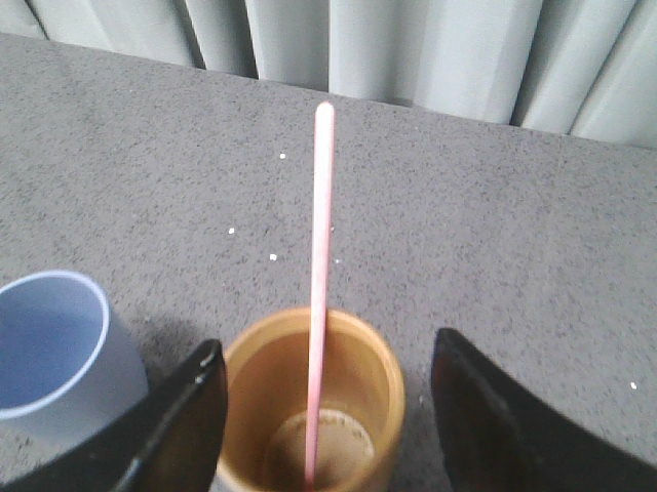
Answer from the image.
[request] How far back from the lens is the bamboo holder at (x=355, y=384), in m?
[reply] 0.266
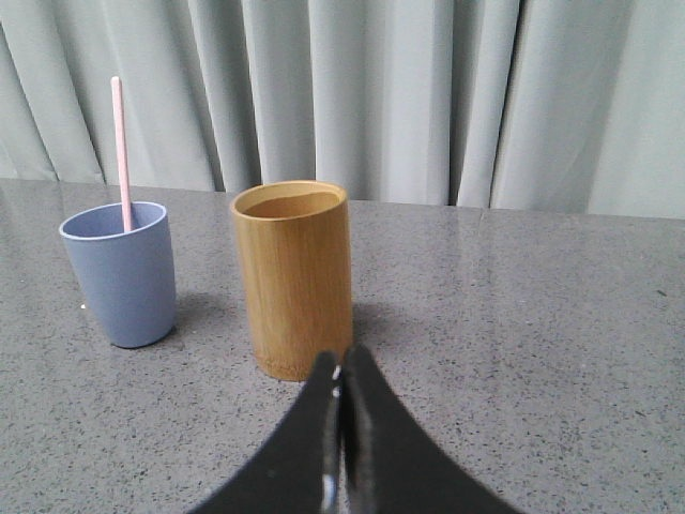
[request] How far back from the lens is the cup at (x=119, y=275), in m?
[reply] 0.392
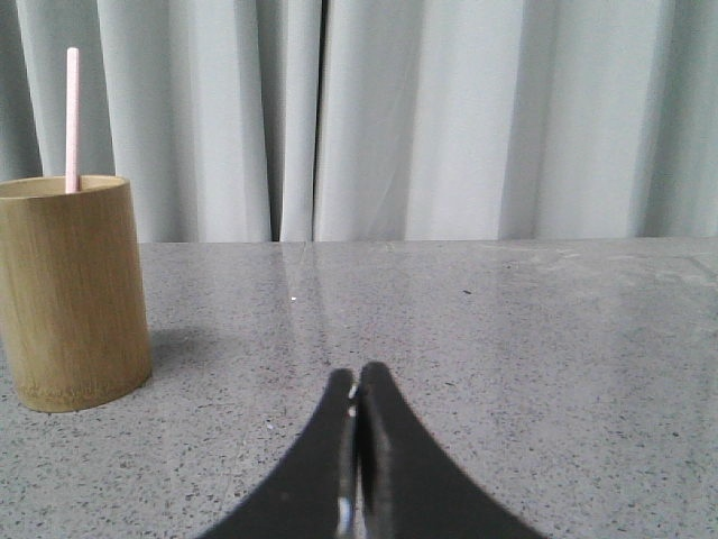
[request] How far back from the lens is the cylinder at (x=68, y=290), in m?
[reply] 0.307
